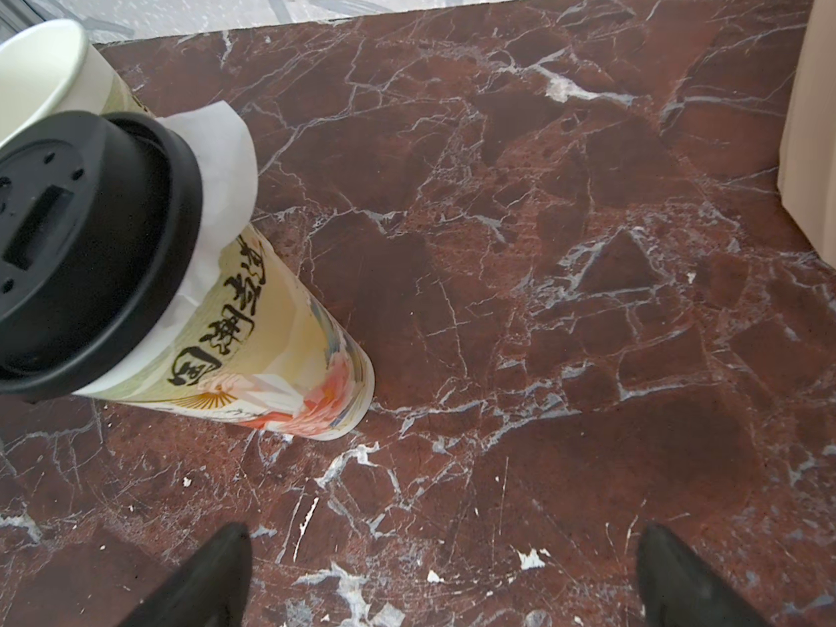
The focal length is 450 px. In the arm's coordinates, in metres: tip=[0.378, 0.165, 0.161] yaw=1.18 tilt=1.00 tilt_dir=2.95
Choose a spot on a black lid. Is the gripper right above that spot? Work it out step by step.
Black lid: at (42, 289)
Going straight down, the gripper lands at: (530, 549)
Error right in the picture ≈ -0.094 m
Error up in the picture ≈ 0.052 m
Picture right, in the arm's axes = (cos(yaw), sin(yaw)) = (cos(1.18), sin(1.18)) = (0.381, 0.925)
Picture up, in the arm's axes = (-sin(yaw), cos(yaw)) = (-0.925, 0.381)
Move = error right · picture right + error up · picture up = -0.094 · (0.381, 0.925) + 0.052 · (-0.925, 0.381) = (-0.084, -0.067) m
New position = tip + move = (0.378, 0.165) + (-0.084, -0.067) = (0.294, 0.098) m
Distance to move = √((-0.084)² + (-0.067)²) = 0.107 m
Lined up (within 0.02 m)? 0.107 ≥ 0.02, so no
